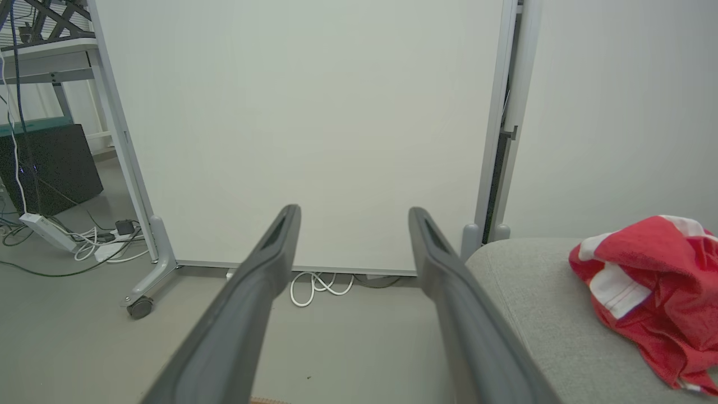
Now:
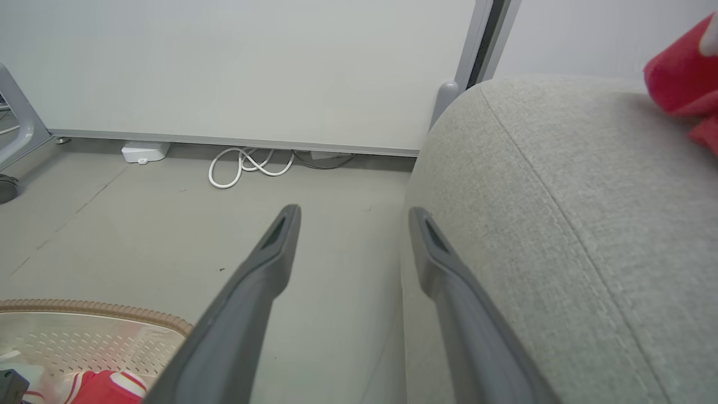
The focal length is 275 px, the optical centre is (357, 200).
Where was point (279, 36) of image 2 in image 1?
[350, 203]
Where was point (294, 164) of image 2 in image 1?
[354, 284]
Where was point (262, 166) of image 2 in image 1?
[330, 286]
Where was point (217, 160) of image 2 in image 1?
[295, 282]
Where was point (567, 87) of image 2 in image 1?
[535, 258]
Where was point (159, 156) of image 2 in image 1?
hidden
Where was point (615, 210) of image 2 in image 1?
[544, 341]
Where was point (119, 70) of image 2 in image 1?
[241, 223]
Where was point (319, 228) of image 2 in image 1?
[379, 342]
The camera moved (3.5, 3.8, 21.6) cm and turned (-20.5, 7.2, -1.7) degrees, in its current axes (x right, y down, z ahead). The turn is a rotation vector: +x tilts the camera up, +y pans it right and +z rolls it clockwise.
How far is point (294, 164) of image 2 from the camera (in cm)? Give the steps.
Match in image 1: (354, 284)
Lens distortion: small
Corrected for the turn = (354, 284) rotated by (20.5, -7.2, 1.7) degrees = (319, 183)
Shift in x = 319 - 294 = 25 px
Pixels from centre = 319 - 357 = -38 px
Depth = (focal length · move right - pixels from centre · move ahead) / shift = (275 · 3.5 - (-38) · 21.6) / 25 = (962.5 - (-820.8)) / 25 = 1783.3 / 25 = 71.3 cm
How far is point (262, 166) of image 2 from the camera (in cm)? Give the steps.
Match in image 1: (330, 286)
Lens distortion: small
Corrected for the turn = (330, 286) rotated by (20.5, -7.2, 1.7) degrees = (295, 184)
Shift in x = 295 - 262 = 33 px
Pixels from centre = 295 - 357 = -62 px
Depth = (focal length · move right - pixels from centre · move ahead) / shift = (275 · 3.5 - (-62) · 21.6) / 33 = (962.5 - (-1339.2)) / 33 = 2301.7 / 33 = 69.7 cm
